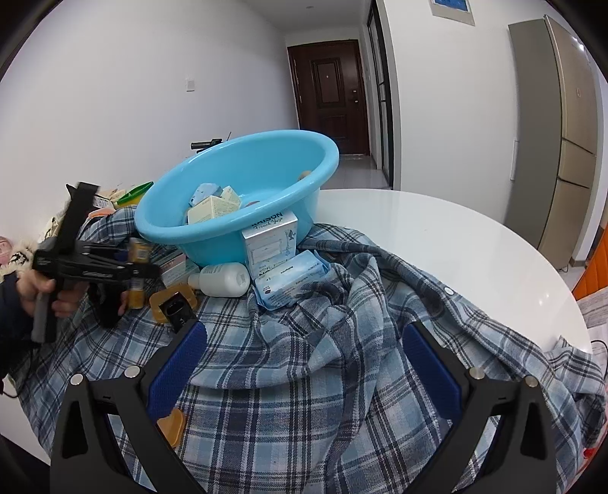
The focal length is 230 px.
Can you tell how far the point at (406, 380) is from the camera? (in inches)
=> ~5.7 in
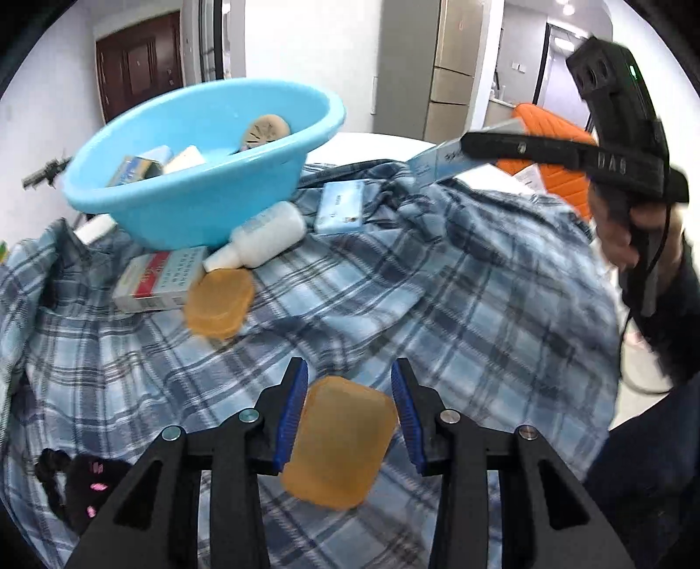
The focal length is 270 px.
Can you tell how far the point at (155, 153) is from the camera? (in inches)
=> ~8.0 in
